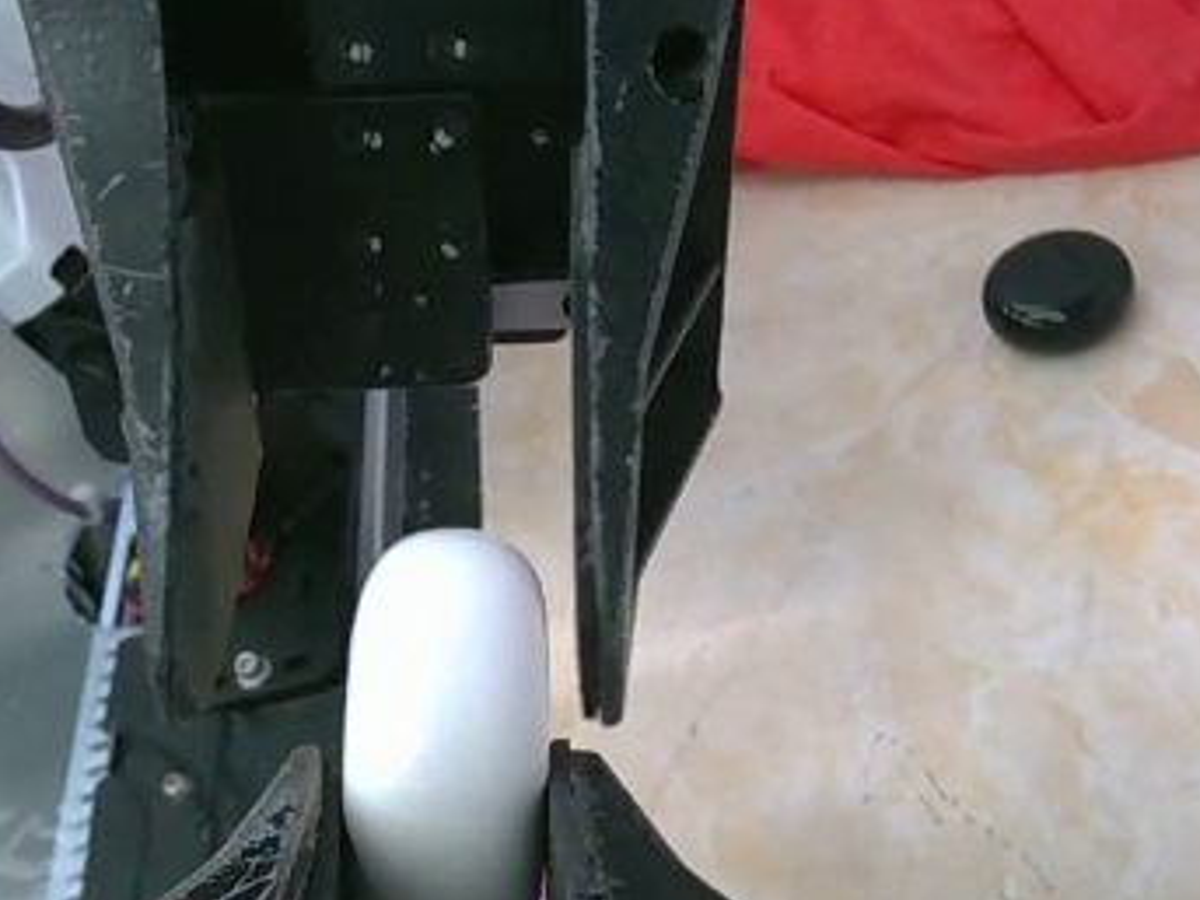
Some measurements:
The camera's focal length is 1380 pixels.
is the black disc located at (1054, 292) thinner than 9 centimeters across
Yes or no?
yes

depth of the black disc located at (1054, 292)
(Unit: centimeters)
around 46.4 centimeters

